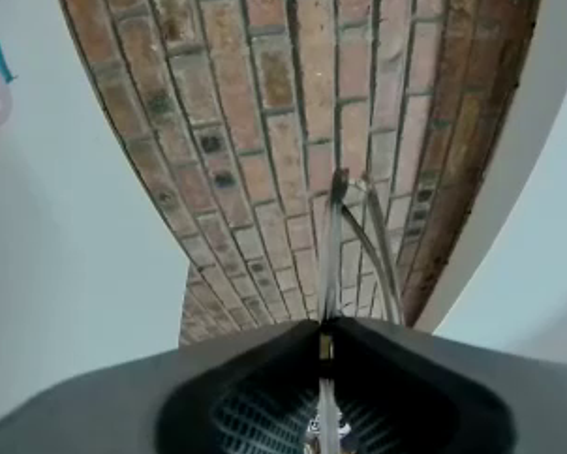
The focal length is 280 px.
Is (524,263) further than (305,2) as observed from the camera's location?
Yes

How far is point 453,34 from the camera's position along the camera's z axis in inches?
13.08

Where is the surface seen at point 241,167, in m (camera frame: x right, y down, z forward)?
(-0.077, -0.105, 0.503)

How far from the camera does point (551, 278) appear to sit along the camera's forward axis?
75.0cm

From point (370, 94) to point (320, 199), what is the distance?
0.798 ft

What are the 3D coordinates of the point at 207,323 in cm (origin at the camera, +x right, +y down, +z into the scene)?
(-26.7, 33.7, 98.4)

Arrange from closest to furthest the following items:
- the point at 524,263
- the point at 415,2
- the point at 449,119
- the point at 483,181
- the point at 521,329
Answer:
1. the point at 415,2
2. the point at 449,119
3. the point at 483,181
4. the point at 524,263
5. the point at 521,329

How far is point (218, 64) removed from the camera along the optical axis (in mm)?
361

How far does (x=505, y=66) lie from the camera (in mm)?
366

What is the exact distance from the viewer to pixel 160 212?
0.568 meters

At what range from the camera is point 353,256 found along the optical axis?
30.65 inches

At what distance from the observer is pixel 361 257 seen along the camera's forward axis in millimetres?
789

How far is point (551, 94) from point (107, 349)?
74.8cm

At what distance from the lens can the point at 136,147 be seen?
44.8cm

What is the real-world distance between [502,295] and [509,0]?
87.8 centimetres

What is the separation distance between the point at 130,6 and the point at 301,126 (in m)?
0.306

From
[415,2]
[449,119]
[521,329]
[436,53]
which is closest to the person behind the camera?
[415,2]

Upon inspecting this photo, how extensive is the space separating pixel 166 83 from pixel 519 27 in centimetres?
59.3

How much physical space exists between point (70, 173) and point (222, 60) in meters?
0.252

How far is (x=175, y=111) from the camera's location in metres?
0.408

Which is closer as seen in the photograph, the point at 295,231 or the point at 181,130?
the point at 181,130

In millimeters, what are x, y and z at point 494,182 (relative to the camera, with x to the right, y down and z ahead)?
(442, -84, 491)

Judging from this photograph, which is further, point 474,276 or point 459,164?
point 474,276
